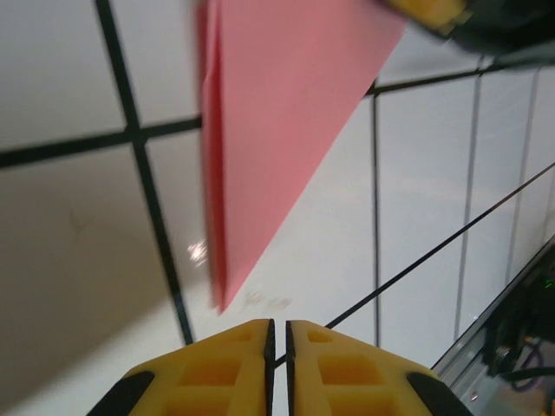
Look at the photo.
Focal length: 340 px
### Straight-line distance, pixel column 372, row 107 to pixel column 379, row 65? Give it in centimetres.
About 1.7 centimetres

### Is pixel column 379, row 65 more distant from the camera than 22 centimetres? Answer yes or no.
No

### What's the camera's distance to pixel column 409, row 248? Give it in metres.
About 0.191 metres

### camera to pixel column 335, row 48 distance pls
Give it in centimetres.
About 12.5 centimetres

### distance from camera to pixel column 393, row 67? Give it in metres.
About 0.148 metres

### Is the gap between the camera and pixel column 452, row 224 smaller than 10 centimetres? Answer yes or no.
No

